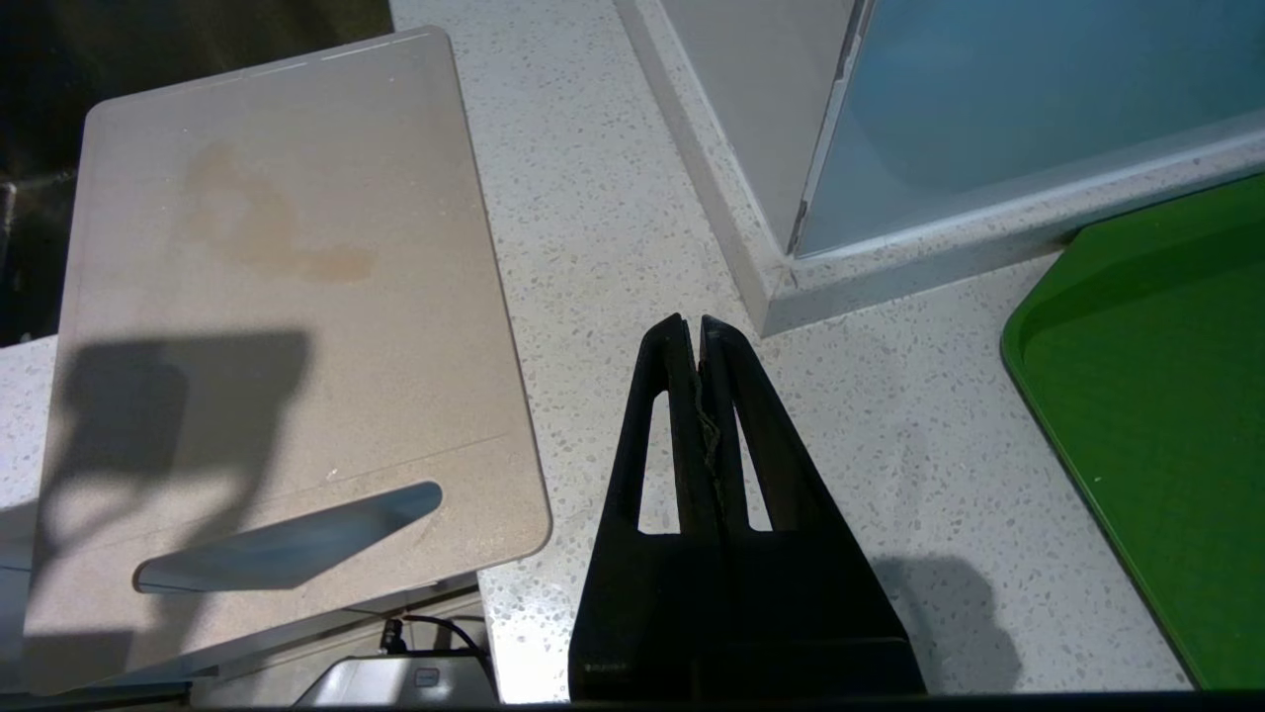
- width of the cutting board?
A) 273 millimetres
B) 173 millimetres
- A
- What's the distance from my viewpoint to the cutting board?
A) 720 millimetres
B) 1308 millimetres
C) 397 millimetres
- C
